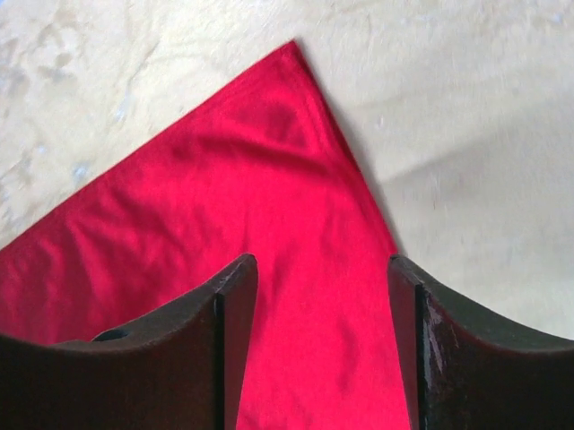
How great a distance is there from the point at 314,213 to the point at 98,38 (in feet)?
0.613

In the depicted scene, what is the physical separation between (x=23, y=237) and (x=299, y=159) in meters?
0.283

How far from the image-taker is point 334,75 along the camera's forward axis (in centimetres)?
18.5

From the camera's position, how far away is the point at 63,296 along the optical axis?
1.117ft

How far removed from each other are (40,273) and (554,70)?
1.288ft

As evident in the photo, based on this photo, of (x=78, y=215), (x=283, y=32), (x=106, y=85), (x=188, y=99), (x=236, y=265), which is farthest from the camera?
(x=78, y=215)

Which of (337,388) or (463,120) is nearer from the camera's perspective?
(463,120)

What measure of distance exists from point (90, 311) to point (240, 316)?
25.3 cm

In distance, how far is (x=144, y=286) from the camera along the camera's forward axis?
284 millimetres

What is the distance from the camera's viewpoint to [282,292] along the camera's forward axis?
22.0 cm

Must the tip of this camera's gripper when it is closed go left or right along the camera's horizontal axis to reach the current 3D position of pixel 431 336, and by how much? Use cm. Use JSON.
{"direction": "right", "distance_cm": 2.0}

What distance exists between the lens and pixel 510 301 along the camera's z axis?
6.26 inches

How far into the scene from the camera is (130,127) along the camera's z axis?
26.3cm

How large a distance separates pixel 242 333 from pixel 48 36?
27.8 centimetres

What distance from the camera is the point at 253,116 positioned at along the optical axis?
0.211 metres

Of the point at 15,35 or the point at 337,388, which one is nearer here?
the point at 337,388

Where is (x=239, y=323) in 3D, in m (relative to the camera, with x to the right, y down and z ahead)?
(-0.014, 0.032, 0.117)

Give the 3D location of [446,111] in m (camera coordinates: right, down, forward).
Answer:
(0.068, -0.044, 0.161)

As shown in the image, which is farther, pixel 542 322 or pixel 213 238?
pixel 213 238

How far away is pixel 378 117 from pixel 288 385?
0.161 meters

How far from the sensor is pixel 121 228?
11.23 inches

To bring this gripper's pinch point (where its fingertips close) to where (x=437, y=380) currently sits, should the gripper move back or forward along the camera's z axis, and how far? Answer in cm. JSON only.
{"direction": "back", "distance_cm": 6.7}

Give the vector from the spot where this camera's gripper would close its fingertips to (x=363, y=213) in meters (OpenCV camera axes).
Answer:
(0.024, -0.018, 0.039)

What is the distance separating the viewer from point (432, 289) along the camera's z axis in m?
0.101

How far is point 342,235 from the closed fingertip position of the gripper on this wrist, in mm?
50

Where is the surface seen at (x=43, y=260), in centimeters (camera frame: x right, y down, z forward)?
(-20.4, 3.8, 34.6)

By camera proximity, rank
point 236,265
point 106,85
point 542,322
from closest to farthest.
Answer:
point 236,265
point 542,322
point 106,85
